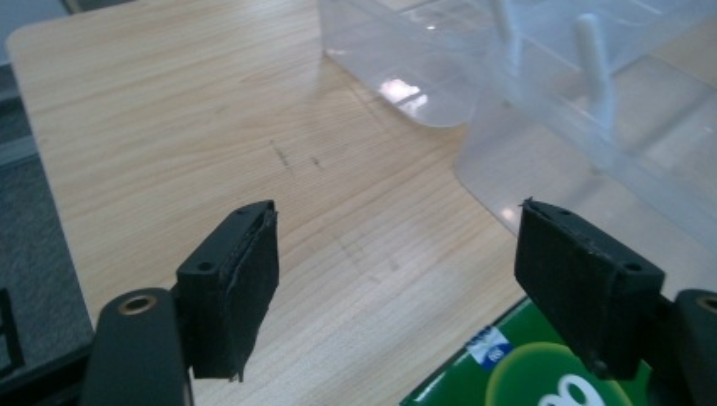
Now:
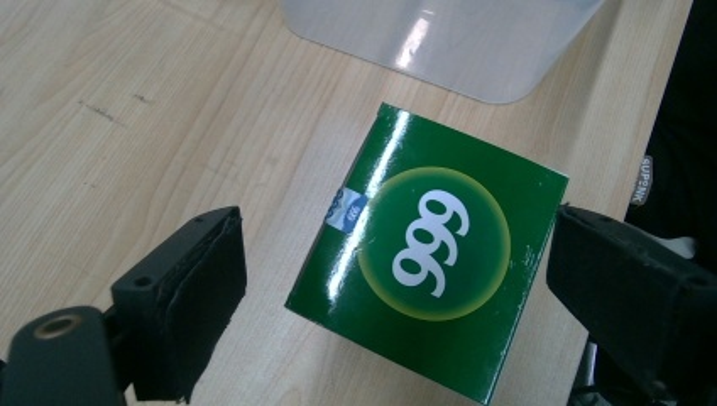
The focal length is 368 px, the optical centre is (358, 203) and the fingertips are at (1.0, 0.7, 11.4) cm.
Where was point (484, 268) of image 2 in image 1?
out of view
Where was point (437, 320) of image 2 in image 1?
out of view
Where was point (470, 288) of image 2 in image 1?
out of view
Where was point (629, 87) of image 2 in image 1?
out of view
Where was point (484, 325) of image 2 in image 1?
out of view
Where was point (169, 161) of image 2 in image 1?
[311, 219]
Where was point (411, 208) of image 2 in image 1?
[551, 381]
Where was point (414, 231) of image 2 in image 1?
[547, 403]
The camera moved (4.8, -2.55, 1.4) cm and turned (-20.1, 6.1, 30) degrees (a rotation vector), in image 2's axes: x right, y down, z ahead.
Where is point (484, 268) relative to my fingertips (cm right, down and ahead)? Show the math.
Match in image 1: out of view, so can't triangulate
Depth by eye: about 13.1 cm
Right of the camera = (x - centre x) * depth / focal length = (484 - 358) * 13.1 / 368 = 4.5 cm
Down from the camera = (y - centre y) * depth / focal length = (268 - 203) * 13.1 / 368 = 2.3 cm
Offset = (right, down, depth) - fingertips = (4.5, 2.3, 13.1) - (1.0, 0.7, 11.4) = (3.5, 1.6, 1.7) cm
Between the fingers? no
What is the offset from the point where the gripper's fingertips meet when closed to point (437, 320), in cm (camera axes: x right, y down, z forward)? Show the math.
Match in image 1: out of view, so can't triangulate
Depth by eye: about 12.7 cm
Right of the camera = (x - centre x) * depth / focal length = (437 - 358) * 12.7 / 368 = 2.7 cm
Down from the camera = (y - centre y) * depth / focal length = (320 - 203) * 12.7 / 368 = 4.0 cm
Offset = (right, down, depth) - fingertips = (2.7, 4.0, 12.7) - (1.0, 0.7, 11.4) = (1.7, 3.3, 1.3) cm
Between the fingers? no
